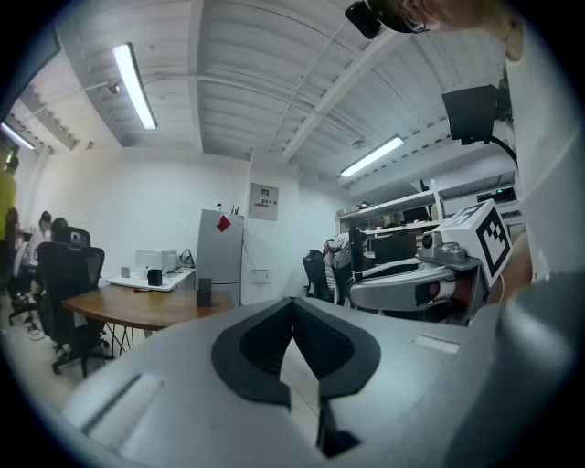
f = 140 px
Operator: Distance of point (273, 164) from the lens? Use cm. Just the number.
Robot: 236.5
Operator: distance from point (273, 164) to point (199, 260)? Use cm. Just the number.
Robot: 199.6
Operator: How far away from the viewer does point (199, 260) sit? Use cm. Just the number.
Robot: 132.7
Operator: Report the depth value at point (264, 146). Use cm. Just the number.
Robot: 228.1
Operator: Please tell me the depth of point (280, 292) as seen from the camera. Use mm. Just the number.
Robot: 2135
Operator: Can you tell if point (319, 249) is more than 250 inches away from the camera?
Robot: No.
